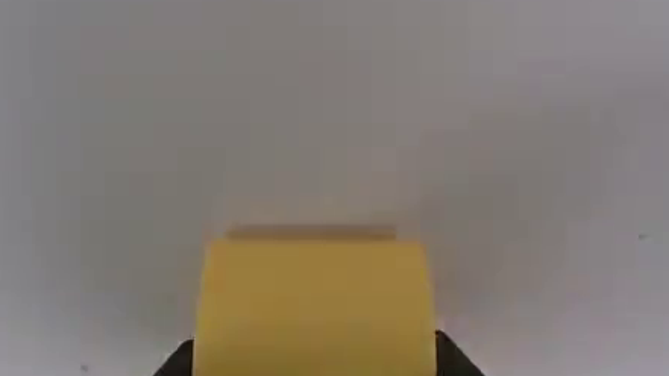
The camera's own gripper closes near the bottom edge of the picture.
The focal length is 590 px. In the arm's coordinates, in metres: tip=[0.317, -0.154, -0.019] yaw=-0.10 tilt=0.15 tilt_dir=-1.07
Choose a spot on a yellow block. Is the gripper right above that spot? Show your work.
Yellow block: at (314, 314)
Where the gripper would land: (314, 367)
Error right in the image: about -0.001 m
Error up in the image: about 0.020 m
Image right, in the arm's axes = (cos(yaw), sin(yaw)) = (cos(-0.10), sin(-0.10)) = (0.995, -0.100)
Image up, in the arm's axes = (-sin(yaw), cos(yaw)) = (0.100, 0.995)
Move = error right * image right + error up * image up = -0.001 * (0.995, -0.100) + 0.020 * (0.100, 0.995) = (0.001, 0.020) m
Target = tip + move = (0.317, -0.154) + (0.001, 0.020) = (0.318, -0.134) m
Length of the move = sqrt(0.001^2 + 0.020^2) = 0.02002 m
Lined up (within 0.02 m)? 0.02002 >= 0.02, so no
